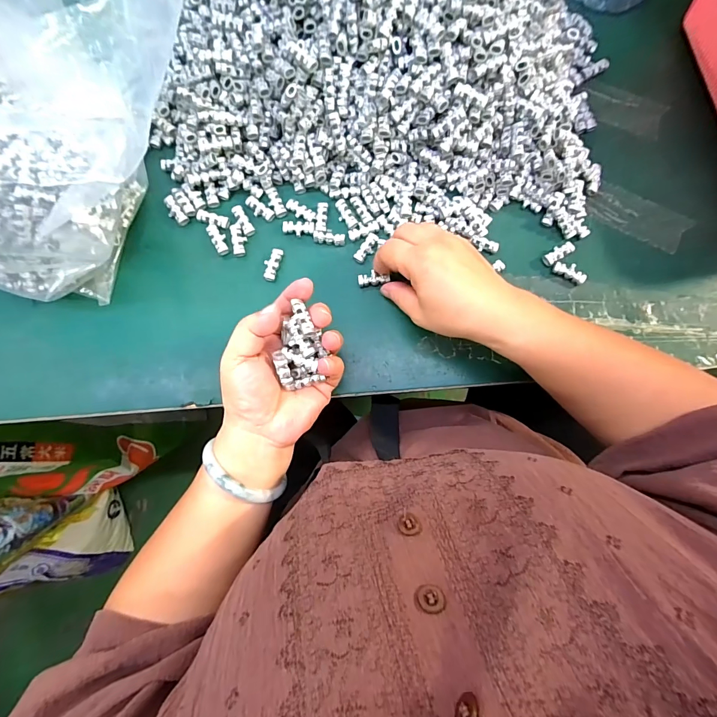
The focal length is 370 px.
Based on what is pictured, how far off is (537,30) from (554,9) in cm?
7.7

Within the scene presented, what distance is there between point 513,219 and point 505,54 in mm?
134

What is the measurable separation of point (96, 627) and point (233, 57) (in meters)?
0.46

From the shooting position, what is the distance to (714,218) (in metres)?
0.36

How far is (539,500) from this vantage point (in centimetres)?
20.4

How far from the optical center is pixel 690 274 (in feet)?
1.16

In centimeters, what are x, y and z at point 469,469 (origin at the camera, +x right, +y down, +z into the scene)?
(7.2, 7.2, 23.9)

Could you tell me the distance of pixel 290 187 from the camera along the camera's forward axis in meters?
0.36

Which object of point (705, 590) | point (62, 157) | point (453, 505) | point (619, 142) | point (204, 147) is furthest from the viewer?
point (619, 142)

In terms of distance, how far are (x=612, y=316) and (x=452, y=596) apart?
11.79 inches

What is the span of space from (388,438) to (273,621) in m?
0.19

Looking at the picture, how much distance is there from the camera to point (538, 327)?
0.873 feet

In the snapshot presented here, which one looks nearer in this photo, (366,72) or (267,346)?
(267,346)

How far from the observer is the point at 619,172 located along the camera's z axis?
0.37 metres

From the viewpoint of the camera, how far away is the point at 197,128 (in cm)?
34.1

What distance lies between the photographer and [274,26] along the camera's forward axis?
322 millimetres

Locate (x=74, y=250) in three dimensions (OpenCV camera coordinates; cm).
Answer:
(-23.7, -9.0, 30.6)

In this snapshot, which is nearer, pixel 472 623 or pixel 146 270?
pixel 472 623

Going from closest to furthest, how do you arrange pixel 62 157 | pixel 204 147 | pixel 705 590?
pixel 705 590 < pixel 62 157 < pixel 204 147

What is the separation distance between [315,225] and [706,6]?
43.0 centimetres

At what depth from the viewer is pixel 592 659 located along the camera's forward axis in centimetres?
14.8

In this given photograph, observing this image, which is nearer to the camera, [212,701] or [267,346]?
[212,701]

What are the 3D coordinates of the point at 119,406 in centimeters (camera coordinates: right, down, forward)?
(-21.5, 4.3, 32.9)
